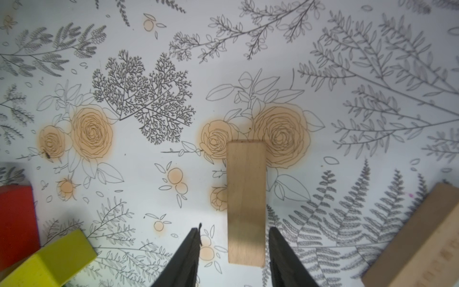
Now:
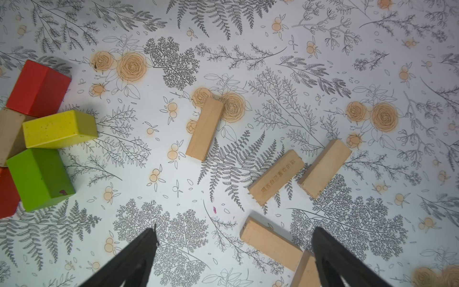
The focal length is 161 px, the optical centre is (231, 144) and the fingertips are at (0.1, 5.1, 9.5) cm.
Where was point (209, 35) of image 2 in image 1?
[184, 8]
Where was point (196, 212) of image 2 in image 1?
out of view
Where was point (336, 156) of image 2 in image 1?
out of view
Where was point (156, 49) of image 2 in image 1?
[110, 85]
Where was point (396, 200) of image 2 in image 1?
out of view
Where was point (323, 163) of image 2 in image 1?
out of view
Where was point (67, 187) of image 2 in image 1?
out of view
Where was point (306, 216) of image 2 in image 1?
out of view
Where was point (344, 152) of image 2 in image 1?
out of view
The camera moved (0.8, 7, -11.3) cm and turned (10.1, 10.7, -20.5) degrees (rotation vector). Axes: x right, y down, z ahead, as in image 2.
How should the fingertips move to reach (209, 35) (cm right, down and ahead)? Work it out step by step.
Same point in image 1: (184, 8)
Lens distortion: small
Corrected for the turn = (184, 8) rotated by (-10.1, -10.7, 20.5) degrees = (201, 34)
Shift in x = 201 − 209 = -8 px, too small to triangulate
Depth by eye ≈ 23.3 cm
Right of the camera ≈ -3.3 cm
Down from the camera ≈ -14.8 cm
Offset = (right, down, depth) − fingertips = (-3.3, -14.8, 23.3) − (0.1, 5.1, 9.5) = (-3.4, -19.9, 13.8) cm
Would the fingertips close on that exact spot? no
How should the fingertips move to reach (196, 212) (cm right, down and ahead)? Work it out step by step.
Same point in image 1: out of view, so can't triangulate
Depth by eye ≈ 20.9 cm
Right of the camera ≈ -4.6 cm
Down from the camera ≈ 8.3 cm
Offset = (right, down, depth) − fingertips = (-4.6, 8.3, 20.9) − (0.1, 5.1, 9.5) = (-4.7, 3.2, 11.4) cm
Would the fingertips close on that exact spot? no
